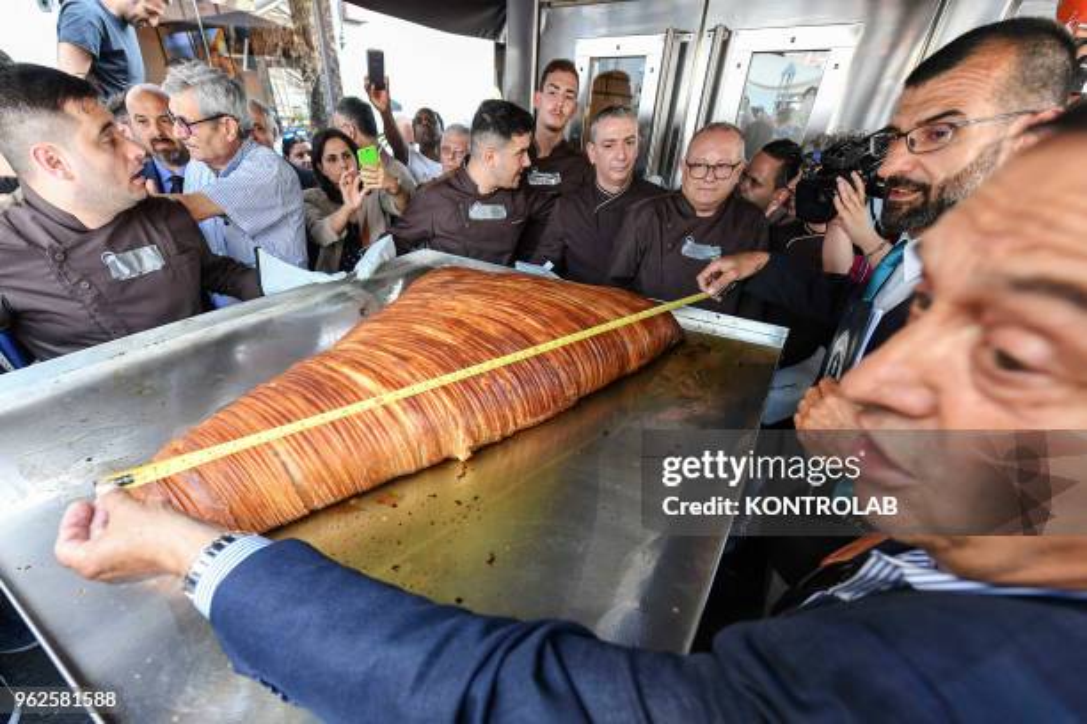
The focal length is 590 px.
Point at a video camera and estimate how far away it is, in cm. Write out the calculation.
Position in the image: (830, 173)
Opposite edges: (796, 210), (876, 146)
Apparent span = √((876 - 796)² + (210 - 146)²) = 102 px
True span ≈ 25.6 cm
Distance from the camera = focal length · true span / apparent span = 590 · 25.6 / 102 = 148.1 cm
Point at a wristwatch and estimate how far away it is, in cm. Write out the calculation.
Position in the image: (206, 561)
Opposite edges: (183, 590), (230, 533)
Apparent span = √((230 - 183)² + (590 - 533)²) = 74 px
True span ≈ 6.3 cm
Distance from the camera = focal length · true span / apparent span = 590 · 6.3 / 74 = 50.2 cm
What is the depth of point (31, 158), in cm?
110.4
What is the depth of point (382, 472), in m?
0.792
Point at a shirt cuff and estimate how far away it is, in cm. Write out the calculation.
Position in the image: (224, 570)
Opposite edges: (192, 604), (253, 536)
Apparent span = √((253 - 192)² + (604 - 536)²) = 91 px
True span ≈ 7.6 cm
Distance from the camera = focal length · true span / apparent span = 590 · 7.6 / 91 = 49.3 cm
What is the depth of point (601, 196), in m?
2.106
